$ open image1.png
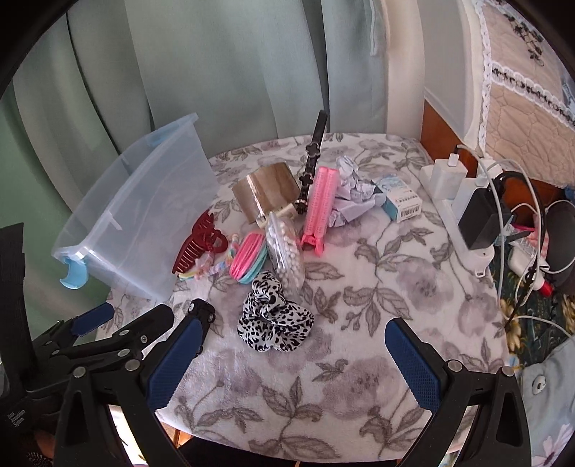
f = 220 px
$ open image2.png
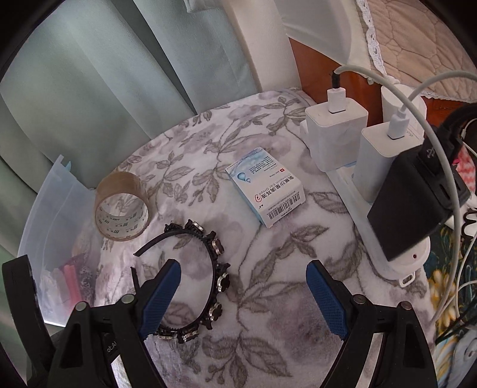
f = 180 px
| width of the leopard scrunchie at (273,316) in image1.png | 3 inches |
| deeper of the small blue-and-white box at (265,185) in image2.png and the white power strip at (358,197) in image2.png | the small blue-and-white box |
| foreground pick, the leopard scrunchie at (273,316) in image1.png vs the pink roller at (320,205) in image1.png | the leopard scrunchie |
